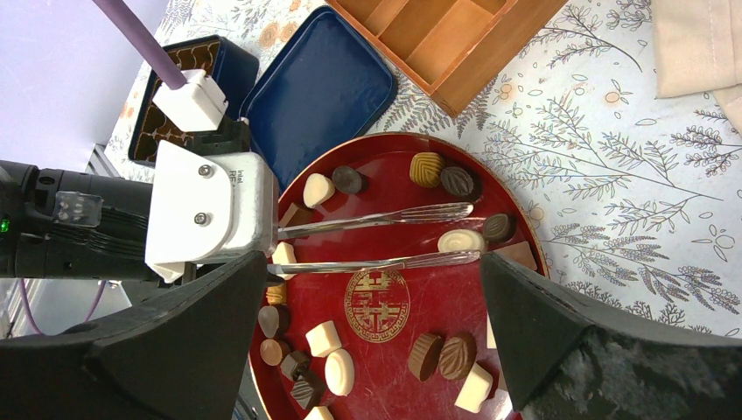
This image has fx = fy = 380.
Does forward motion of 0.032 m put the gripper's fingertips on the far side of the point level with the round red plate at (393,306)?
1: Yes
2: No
2
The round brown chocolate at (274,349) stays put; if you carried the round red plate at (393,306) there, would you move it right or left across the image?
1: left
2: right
1
